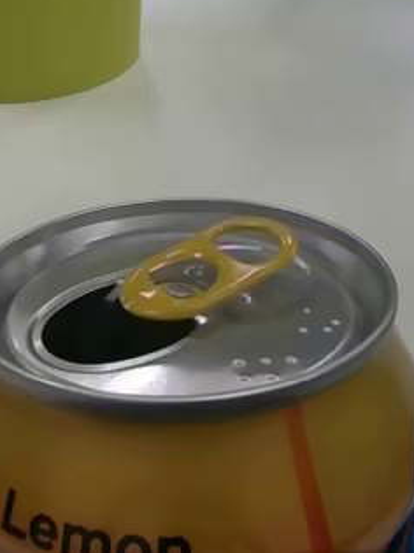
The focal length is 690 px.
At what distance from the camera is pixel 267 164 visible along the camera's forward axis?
1.224 ft

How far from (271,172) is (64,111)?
5.78 inches

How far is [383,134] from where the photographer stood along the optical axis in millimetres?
399

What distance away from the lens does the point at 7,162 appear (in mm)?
378

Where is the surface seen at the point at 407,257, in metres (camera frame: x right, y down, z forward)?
(0.089, -0.009, 0.308)

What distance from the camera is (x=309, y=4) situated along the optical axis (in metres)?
0.585

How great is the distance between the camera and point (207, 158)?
37.7cm

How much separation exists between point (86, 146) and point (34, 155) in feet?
0.098

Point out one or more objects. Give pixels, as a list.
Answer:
- can (185, 452)

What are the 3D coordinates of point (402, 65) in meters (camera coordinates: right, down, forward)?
(0.136, -0.147, 0.475)

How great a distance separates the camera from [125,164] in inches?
14.76

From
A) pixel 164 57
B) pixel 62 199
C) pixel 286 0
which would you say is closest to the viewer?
pixel 62 199

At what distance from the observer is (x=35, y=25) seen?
406 mm

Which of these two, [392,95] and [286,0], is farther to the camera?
[286,0]

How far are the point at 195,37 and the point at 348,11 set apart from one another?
139 millimetres

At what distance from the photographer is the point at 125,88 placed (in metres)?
0.452

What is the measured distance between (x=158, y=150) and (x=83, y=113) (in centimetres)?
6.9
